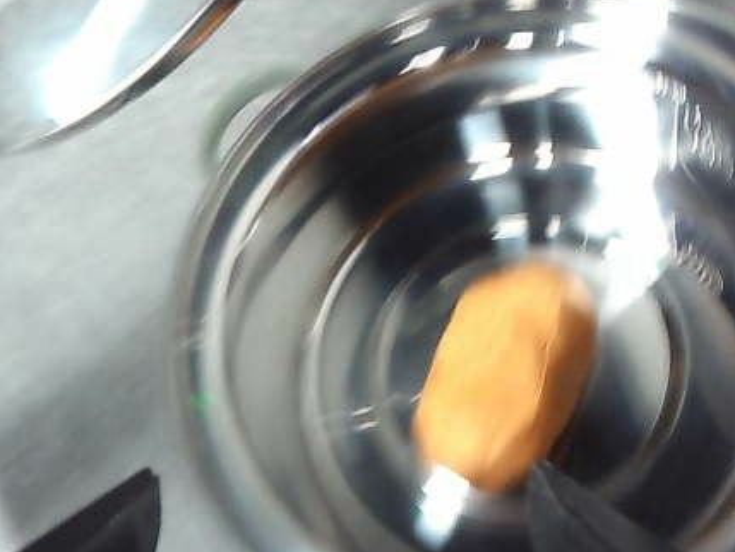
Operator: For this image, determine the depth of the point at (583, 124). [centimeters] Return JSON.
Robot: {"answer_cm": 31.4}
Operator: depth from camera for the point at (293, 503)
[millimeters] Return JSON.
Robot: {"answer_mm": 274}
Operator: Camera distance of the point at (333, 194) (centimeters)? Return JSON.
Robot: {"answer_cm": 35.2}
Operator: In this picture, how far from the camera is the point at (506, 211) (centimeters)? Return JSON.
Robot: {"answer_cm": 36.4}
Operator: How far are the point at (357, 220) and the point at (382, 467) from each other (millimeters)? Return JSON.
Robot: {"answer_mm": 116}
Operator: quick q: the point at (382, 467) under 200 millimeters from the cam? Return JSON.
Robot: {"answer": false}
